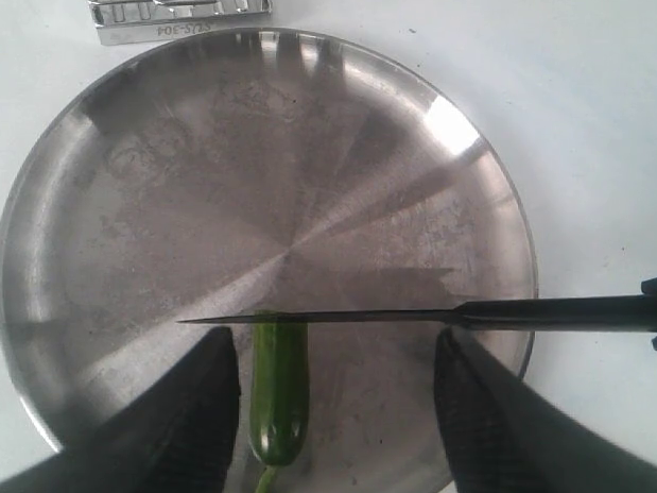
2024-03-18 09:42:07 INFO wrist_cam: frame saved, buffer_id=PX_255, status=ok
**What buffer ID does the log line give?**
PX_255

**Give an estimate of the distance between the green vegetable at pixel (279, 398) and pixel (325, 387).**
~3.2 cm

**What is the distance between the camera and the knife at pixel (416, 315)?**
~27.3 cm

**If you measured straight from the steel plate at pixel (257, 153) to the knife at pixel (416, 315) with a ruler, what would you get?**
~12.4 cm

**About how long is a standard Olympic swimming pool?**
An Olympic swimming pool is 50 metres long.

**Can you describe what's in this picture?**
A long, thin black tool like a knife lies across a green vegetable on a round metal plate, with dark gripper fingers at the bottom edge.

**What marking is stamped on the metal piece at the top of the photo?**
SUS-304

